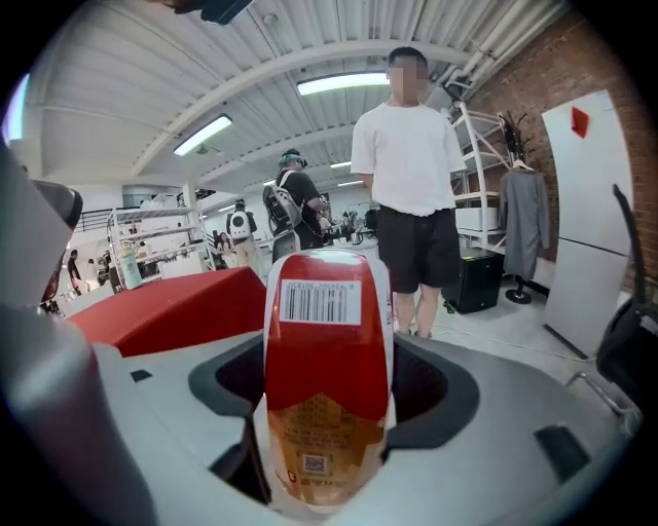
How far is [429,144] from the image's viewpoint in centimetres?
50.6

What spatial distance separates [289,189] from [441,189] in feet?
3.53

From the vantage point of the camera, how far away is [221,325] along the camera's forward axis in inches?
10.57

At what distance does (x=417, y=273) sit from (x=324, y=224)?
3.71 metres

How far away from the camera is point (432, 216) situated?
1.956ft

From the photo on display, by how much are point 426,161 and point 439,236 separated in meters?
0.33

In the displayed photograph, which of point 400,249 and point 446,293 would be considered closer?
point 400,249

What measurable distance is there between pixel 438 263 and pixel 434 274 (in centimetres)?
5.9

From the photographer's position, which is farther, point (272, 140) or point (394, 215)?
point (272, 140)

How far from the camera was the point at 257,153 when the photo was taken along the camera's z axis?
118.24 inches

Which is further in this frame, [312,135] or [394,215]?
[312,135]

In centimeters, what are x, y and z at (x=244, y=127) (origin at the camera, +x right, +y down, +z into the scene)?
(-153.4, -236.6, 204.5)

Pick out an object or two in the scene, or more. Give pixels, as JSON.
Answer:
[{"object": "red table", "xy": [170, 304]}, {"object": "red cup", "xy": [329, 360]}]

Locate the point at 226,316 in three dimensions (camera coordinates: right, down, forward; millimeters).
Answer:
(-224, 123, 288)

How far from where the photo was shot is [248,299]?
0.37 m

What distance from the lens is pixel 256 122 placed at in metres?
2.02

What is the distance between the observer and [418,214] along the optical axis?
0.60 m

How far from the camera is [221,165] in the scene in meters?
3.12
